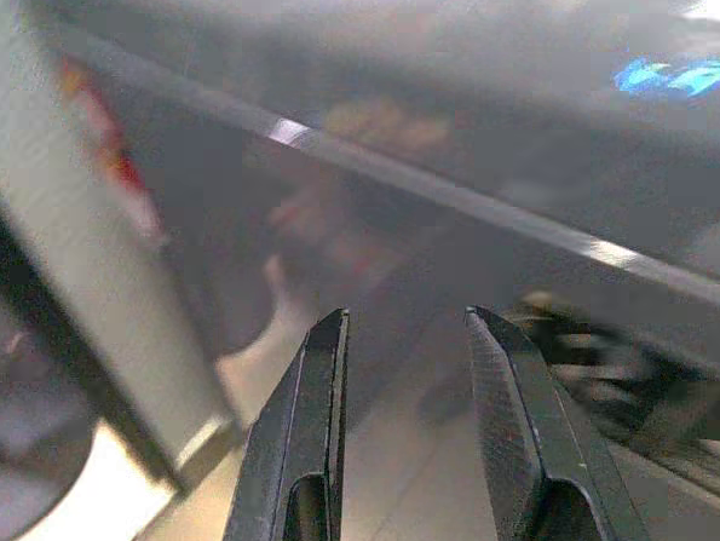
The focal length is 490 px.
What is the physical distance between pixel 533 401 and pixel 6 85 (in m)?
0.466

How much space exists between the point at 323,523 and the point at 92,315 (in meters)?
0.570

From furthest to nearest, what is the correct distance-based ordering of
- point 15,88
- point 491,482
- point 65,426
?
1. point 65,426
2. point 15,88
3. point 491,482

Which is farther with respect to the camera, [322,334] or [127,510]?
[127,510]

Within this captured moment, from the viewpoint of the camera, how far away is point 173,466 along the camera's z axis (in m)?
0.798

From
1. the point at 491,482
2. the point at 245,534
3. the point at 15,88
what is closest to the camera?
the point at 245,534

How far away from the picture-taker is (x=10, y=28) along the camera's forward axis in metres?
0.366

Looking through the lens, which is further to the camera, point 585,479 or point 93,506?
point 93,506

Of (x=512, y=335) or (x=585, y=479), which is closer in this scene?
(x=585, y=479)

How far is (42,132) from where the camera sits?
0.422 meters

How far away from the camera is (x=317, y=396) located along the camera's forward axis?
0.076m

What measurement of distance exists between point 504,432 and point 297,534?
0.036 meters

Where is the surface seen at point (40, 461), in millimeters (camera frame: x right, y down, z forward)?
(-528, 316, 812)

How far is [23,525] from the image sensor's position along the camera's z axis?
79.8 centimetres

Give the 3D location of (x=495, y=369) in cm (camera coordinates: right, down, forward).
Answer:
(2.4, 1.8, 8.8)

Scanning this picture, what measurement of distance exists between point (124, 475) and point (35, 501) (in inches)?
5.49

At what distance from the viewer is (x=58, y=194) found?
459mm

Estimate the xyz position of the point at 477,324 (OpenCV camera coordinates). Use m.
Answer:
(0.024, 0.011, 0.101)

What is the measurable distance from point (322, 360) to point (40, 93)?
0.445 metres

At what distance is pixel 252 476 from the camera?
6.7cm

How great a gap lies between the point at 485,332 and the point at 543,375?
0.017 meters

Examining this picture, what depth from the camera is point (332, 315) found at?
98 millimetres

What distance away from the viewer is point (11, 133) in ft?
1.324
